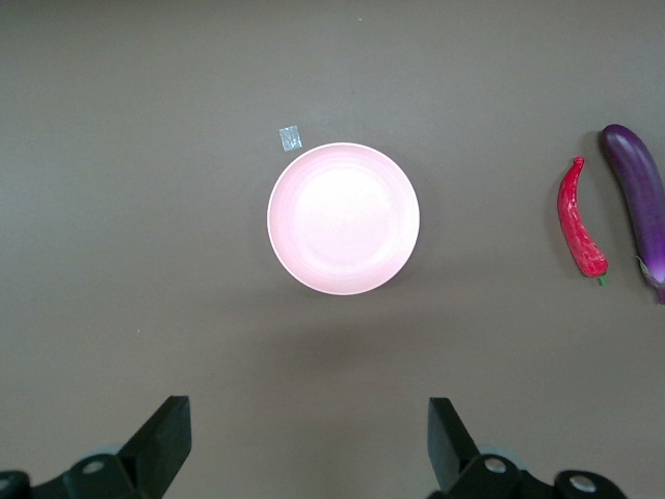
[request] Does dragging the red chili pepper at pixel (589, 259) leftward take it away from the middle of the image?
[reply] No
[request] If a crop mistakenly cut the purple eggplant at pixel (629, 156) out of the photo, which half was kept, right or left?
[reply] Left
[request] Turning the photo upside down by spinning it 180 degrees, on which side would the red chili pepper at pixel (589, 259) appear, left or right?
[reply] Left
